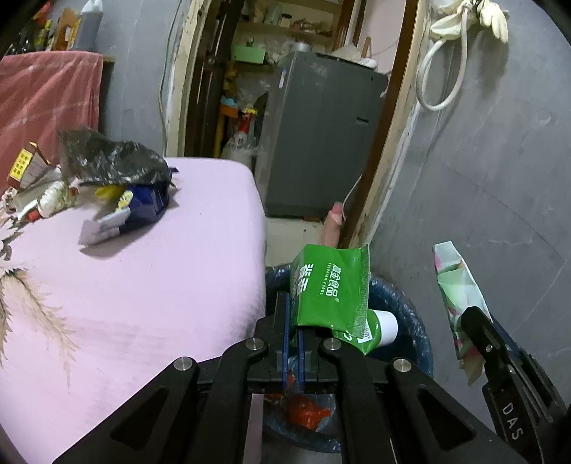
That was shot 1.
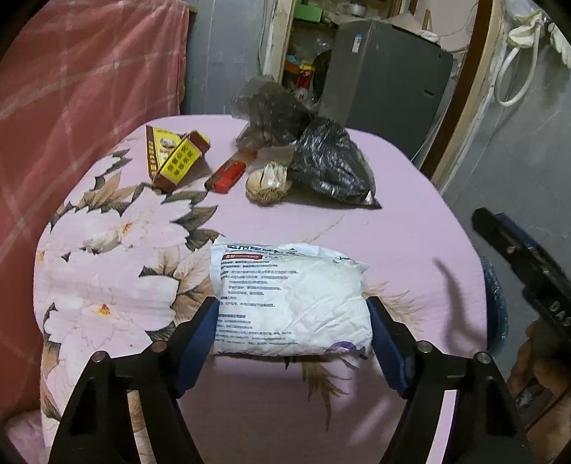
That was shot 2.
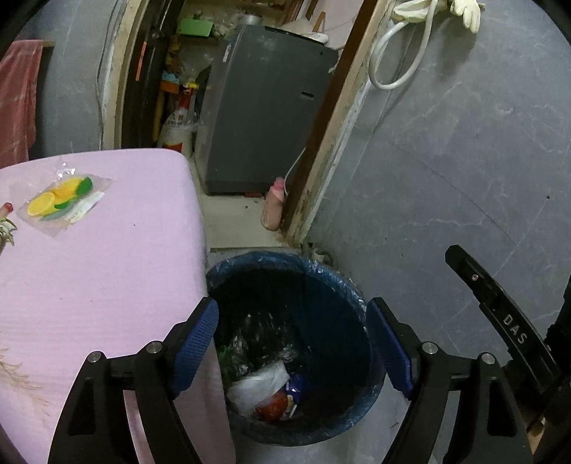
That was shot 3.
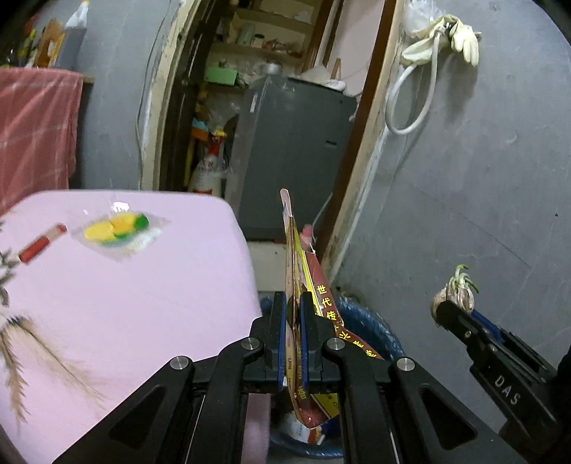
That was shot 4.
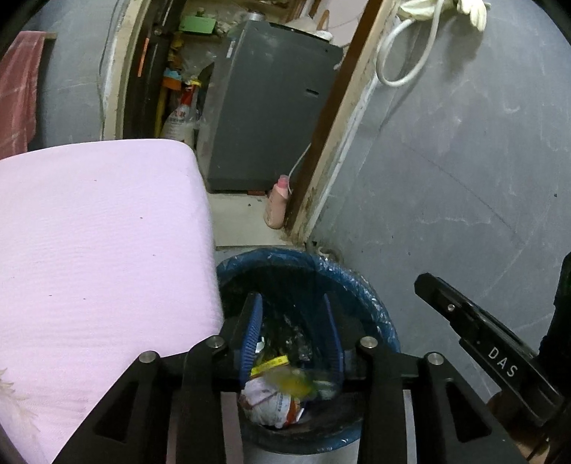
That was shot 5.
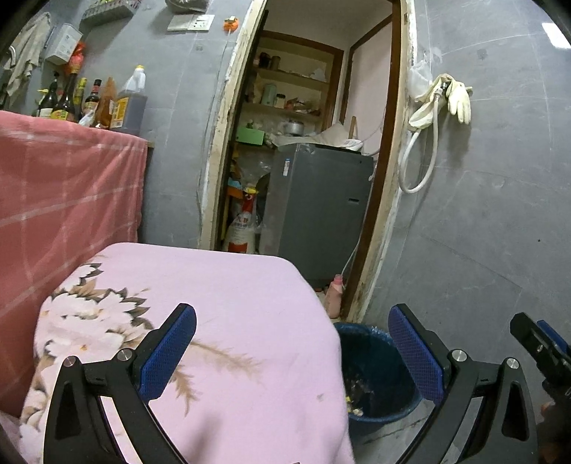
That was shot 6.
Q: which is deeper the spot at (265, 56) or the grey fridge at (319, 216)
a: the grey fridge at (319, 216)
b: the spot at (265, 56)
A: b
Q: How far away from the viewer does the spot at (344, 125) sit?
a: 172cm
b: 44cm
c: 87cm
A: a
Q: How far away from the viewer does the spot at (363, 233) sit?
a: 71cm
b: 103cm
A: b
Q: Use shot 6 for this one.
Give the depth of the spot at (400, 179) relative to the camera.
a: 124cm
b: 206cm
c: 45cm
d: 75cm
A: d
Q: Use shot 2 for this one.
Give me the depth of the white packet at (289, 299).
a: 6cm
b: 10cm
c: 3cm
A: b
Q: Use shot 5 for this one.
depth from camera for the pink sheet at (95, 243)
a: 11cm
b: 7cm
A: a
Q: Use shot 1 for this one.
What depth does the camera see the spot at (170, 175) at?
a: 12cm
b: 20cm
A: b
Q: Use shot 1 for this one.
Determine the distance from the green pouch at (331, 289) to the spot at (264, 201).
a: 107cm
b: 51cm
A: a
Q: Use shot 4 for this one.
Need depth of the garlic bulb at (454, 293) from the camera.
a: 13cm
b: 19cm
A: a
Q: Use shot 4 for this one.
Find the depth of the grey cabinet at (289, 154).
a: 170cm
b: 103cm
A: b
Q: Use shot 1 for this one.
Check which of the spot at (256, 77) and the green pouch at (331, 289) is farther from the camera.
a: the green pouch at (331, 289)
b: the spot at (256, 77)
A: b
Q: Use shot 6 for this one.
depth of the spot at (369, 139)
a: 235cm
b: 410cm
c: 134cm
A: c
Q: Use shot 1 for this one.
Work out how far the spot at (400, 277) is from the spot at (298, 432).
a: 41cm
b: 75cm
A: b
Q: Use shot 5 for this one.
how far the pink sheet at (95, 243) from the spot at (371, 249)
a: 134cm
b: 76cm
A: b
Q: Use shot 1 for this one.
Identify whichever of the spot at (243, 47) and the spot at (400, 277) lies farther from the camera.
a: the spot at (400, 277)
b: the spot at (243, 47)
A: b
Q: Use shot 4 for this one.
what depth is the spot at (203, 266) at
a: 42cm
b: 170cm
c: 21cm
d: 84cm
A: c
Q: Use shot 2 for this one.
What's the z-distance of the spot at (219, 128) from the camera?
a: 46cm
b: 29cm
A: b
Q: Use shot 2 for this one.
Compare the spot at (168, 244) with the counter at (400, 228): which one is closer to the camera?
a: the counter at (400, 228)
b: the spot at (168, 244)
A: b
